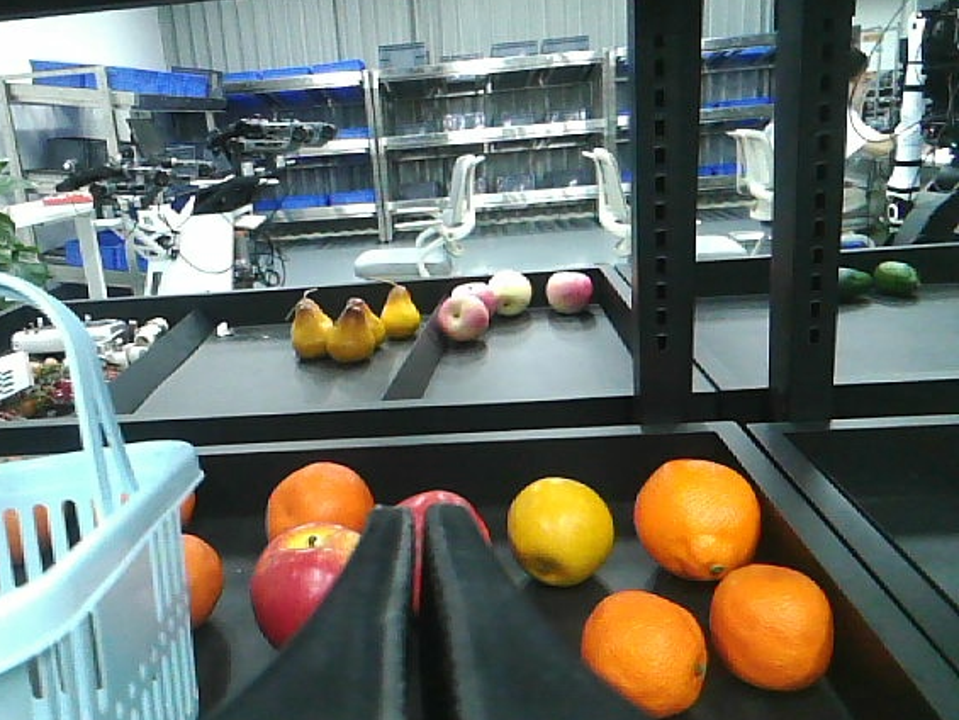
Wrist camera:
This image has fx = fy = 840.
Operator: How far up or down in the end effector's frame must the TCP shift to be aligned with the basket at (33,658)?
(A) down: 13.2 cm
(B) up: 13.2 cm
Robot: (A) down: 13.2 cm
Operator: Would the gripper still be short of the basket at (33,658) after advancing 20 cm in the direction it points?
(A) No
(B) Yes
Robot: (A) No
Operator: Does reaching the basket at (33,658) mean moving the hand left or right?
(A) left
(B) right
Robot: (A) left
